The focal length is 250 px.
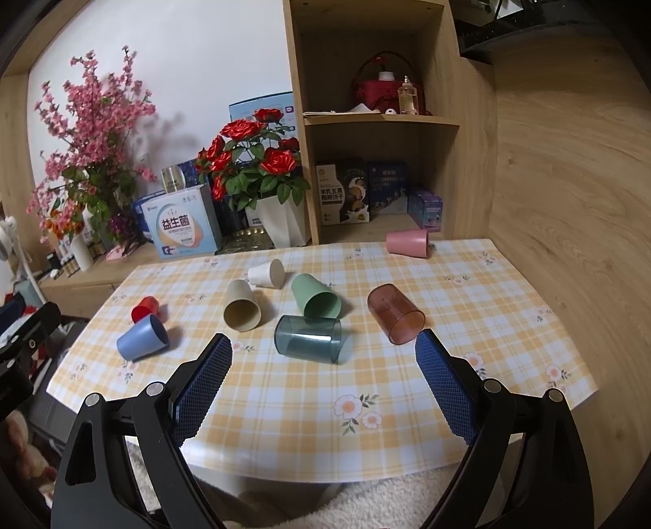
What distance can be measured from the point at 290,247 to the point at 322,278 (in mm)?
214

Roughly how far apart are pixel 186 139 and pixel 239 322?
0.884 m

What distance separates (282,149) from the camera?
655 mm

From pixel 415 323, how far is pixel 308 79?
86.3 centimetres

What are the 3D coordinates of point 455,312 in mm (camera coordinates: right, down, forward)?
(261, 81, 435)

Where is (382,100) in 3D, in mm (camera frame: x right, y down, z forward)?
(190, -530, 638)

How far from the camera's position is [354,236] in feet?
2.635

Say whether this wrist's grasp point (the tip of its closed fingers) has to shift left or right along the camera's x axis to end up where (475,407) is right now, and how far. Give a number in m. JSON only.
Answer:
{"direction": "right", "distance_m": 0.048}

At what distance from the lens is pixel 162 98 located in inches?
29.49

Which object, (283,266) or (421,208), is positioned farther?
(421,208)

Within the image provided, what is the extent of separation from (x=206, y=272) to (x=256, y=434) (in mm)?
498

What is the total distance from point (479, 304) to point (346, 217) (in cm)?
56.3

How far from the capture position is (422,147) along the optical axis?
2.651ft

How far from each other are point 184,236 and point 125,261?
17.48 inches

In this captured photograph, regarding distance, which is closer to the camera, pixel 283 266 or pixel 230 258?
pixel 283 266

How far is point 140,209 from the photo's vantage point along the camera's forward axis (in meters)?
0.936

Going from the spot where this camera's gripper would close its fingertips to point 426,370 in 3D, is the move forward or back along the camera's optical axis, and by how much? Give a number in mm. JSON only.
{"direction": "back", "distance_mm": 30}

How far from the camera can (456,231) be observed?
2.199 ft

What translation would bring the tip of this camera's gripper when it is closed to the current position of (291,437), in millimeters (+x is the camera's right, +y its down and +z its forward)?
(-41, 181, 146)

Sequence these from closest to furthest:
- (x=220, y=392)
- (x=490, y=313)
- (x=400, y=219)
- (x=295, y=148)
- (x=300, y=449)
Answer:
(x=300, y=449), (x=220, y=392), (x=490, y=313), (x=295, y=148), (x=400, y=219)

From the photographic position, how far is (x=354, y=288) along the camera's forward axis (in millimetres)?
535

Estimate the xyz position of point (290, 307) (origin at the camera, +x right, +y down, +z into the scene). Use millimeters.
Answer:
(-63, 76, 503)

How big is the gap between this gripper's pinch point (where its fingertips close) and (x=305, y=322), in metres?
0.249

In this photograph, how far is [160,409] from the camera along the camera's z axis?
0.060 meters

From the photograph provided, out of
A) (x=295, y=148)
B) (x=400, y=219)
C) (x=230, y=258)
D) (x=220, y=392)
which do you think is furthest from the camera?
(x=400, y=219)

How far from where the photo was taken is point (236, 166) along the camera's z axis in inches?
21.84

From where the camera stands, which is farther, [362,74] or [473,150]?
[362,74]
